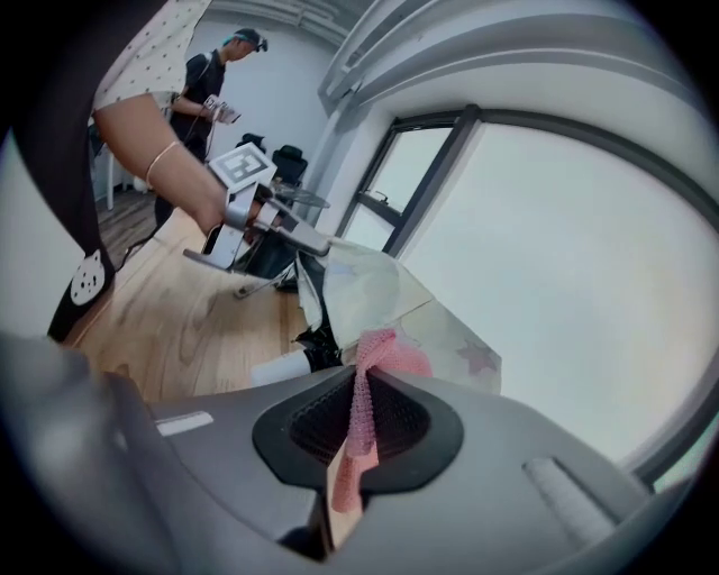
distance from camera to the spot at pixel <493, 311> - 62 centimeters
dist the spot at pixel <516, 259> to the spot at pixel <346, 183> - 165 centimeters
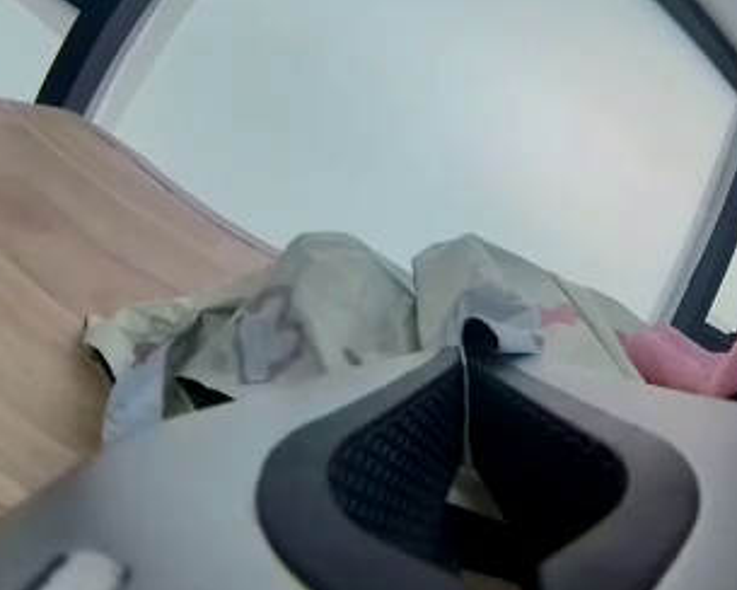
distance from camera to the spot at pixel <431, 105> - 71 centimeters
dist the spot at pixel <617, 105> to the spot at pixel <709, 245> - 57 centimeters
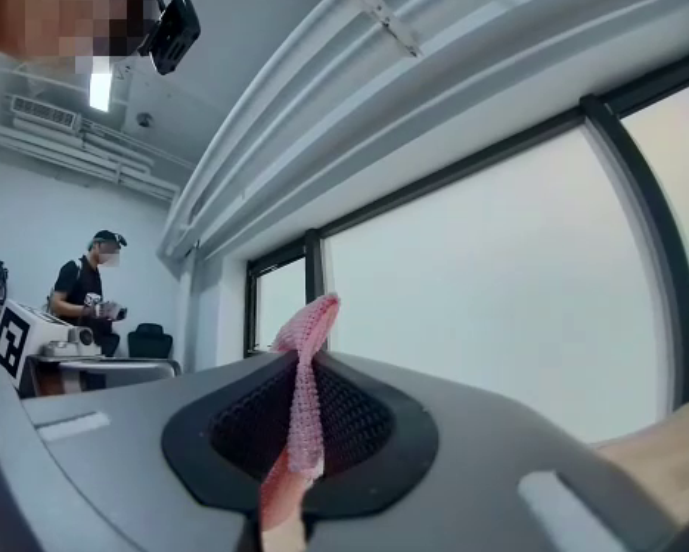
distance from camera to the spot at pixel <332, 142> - 102 centimeters
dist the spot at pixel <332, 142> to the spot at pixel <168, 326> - 265 centimeters
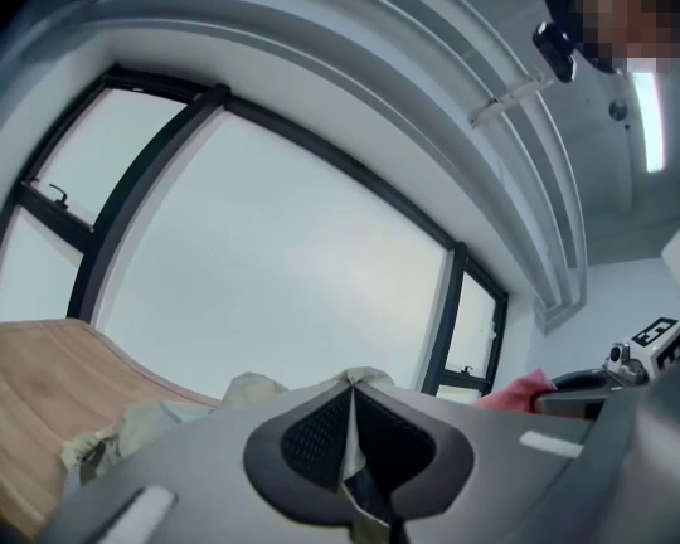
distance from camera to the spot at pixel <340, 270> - 88 centimeters
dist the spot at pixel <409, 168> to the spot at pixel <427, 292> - 71 centimeters
